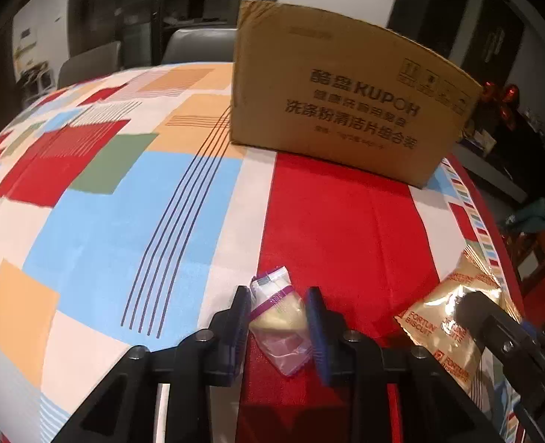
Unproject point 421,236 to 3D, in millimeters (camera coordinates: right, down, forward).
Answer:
(145, 13, 187)

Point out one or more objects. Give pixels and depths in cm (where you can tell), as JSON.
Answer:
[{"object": "patchwork cloth", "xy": [114, 213], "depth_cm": 15.8}, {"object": "box", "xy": [336, 106], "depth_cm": 18.0}, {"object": "gold packet", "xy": [447, 317], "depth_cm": 8.5}, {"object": "grey chair", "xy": [191, 43]}]

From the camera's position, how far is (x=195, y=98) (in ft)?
1.031

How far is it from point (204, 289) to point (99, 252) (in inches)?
3.56

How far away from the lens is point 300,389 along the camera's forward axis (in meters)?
0.101

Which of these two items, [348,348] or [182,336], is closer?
[348,348]

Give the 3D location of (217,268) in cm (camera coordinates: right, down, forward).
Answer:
(-3.6, 3.0, 14.3)

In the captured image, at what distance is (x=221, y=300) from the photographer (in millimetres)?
130

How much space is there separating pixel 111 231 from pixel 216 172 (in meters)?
0.105

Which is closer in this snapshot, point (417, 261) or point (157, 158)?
point (417, 261)

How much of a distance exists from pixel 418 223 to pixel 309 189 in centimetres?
11.8

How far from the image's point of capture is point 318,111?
18.7cm

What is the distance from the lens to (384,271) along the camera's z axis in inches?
6.22

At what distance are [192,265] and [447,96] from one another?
257mm

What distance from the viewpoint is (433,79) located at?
5.23 inches

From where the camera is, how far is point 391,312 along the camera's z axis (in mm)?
137

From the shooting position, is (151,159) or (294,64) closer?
(294,64)

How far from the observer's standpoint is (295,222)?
17.6cm
